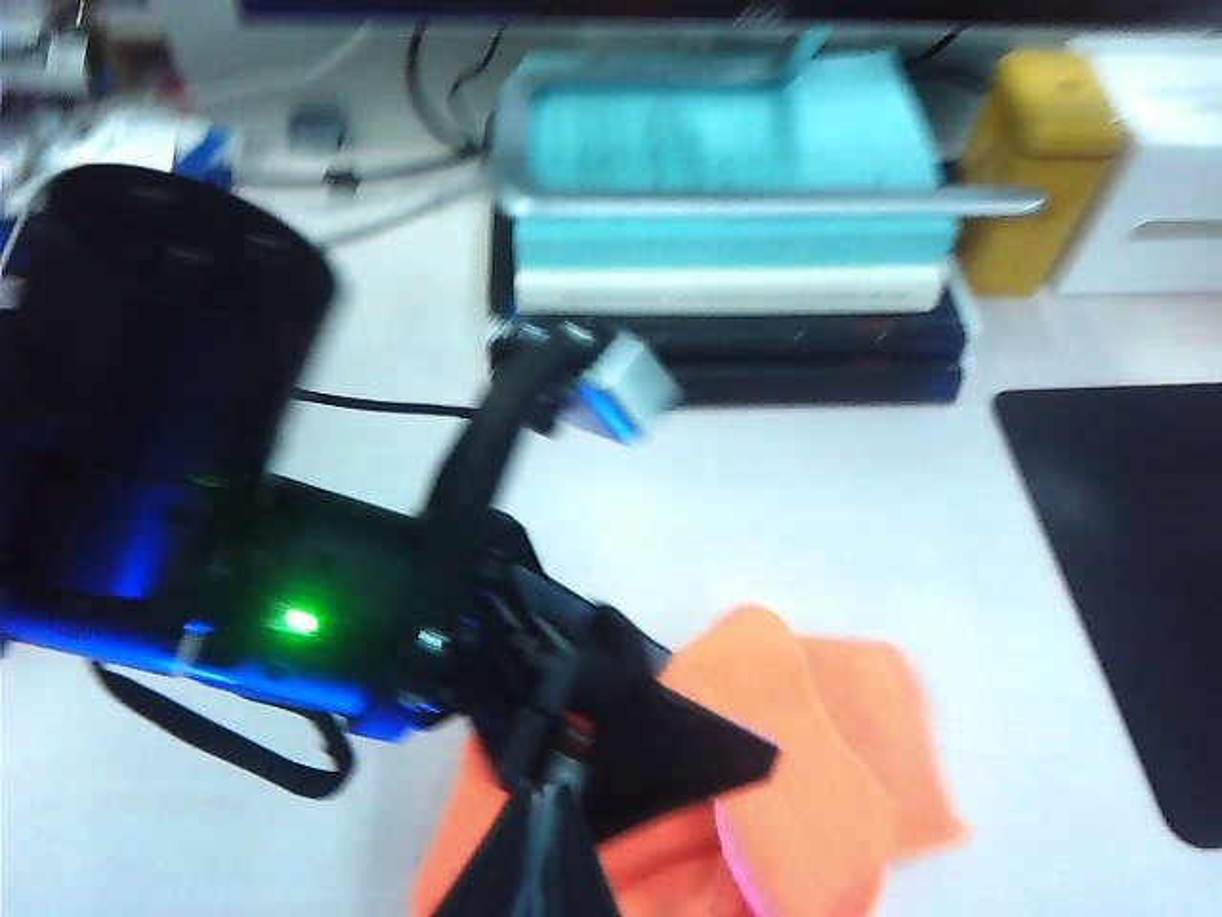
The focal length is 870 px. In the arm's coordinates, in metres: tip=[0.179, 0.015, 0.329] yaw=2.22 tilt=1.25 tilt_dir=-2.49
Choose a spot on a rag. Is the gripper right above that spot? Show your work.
Rag: pixel (841, 747)
Where the gripper would land: below the image
Offset right in the image ≈ 0.106 m
Offset up in the image ≈ 0.123 m
Image right, in the arm's axes = (cos(yaw), sin(yaw)) = (cos(2.22), sin(2.22)) = (-0.605, 0.797)
Image up, in the arm's axes = (-sin(yaw), cos(yaw)) = (-0.797, -0.605)
Move = offset right · image right + offset up · image up = 0.106 · (-0.605, 0.797) + 0.123 · (-0.797, -0.605) = (-0.162, 0.010) m
New position = tip + move = (0.179, 0.015) + (-0.162, 0.010) = (0.017, 0.025) m
Length of the move = √((-0.162)² + 0.010²) = 0.162 m
Lined up (within 0.02 m)? 0.162 ≥ 0.02, so no
